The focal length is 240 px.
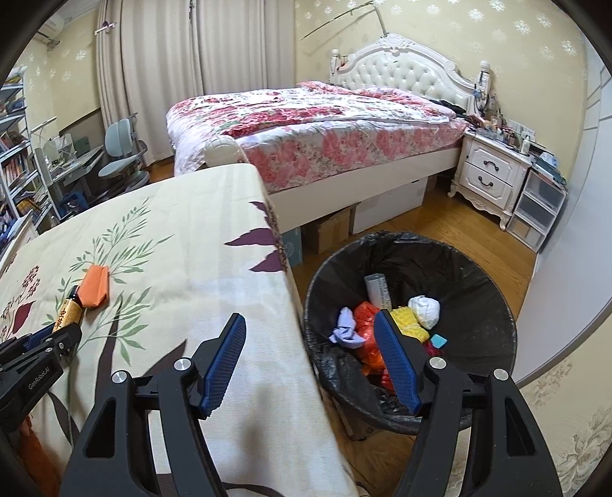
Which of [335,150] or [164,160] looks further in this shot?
[164,160]

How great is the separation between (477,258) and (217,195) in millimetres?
1317

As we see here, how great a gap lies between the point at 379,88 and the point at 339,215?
136.1 centimetres

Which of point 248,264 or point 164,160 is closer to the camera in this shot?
point 248,264

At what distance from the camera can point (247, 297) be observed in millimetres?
173

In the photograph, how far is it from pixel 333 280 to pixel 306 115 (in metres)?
0.662

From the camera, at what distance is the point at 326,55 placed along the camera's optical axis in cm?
230.2

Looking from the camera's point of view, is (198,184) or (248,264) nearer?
(248,264)

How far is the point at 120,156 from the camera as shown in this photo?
5.652ft

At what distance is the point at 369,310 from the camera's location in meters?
0.287

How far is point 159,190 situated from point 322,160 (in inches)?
22.09

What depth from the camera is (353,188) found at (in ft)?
3.071

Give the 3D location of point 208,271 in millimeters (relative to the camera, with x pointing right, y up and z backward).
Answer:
(-84, -20, -190)

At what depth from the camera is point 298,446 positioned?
96 millimetres

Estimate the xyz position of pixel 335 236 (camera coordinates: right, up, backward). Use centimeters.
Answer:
(13.5, 5.8, -109.8)

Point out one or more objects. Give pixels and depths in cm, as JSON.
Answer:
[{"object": "bin", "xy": [456, 287], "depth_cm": 29.4}]

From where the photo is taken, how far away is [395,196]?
3.964 feet

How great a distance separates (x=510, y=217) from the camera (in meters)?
1.177
